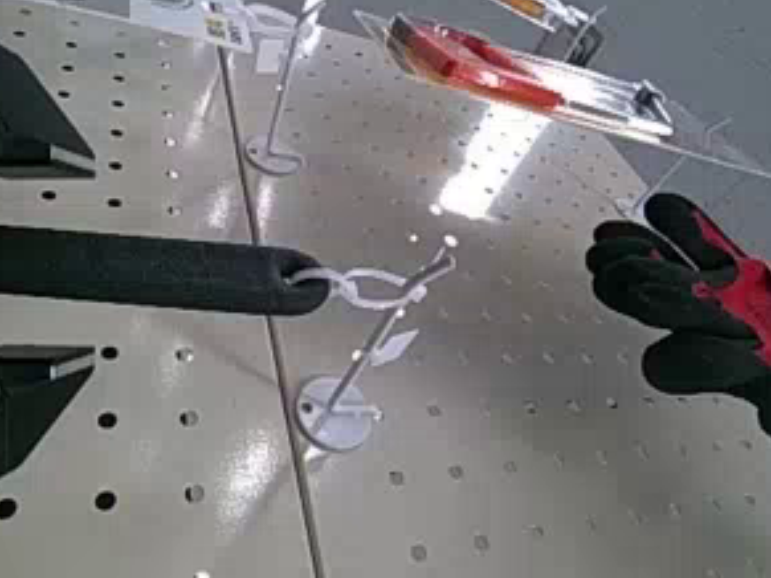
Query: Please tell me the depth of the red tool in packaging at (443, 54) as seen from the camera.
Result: 30.6 centimeters
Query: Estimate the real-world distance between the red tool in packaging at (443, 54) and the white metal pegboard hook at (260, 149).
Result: 12.0 centimeters
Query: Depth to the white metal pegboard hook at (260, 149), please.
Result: 35.0 centimeters
